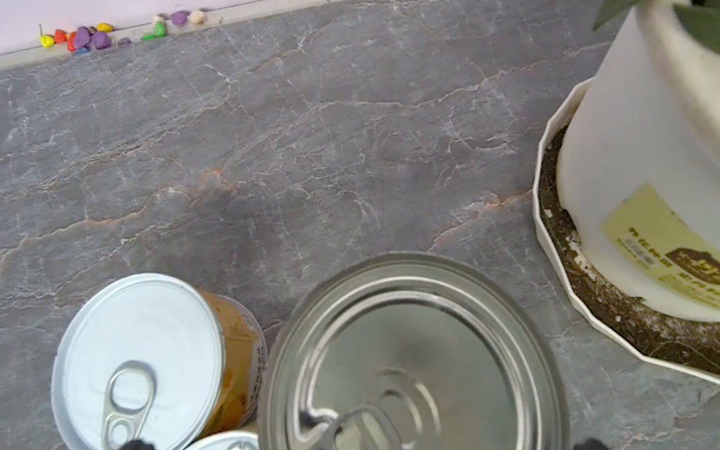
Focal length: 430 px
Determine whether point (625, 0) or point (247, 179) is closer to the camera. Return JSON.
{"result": "point (625, 0)"}
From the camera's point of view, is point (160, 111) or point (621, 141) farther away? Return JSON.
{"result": "point (160, 111)"}
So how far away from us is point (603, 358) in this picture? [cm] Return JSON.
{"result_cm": 21.8}
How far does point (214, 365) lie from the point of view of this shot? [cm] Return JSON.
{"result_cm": 17.7}
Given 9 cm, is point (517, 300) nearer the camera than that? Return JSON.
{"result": false}
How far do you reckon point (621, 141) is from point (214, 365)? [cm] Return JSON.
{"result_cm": 17.7}
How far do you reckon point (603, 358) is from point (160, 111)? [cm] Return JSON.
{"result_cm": 29.4}
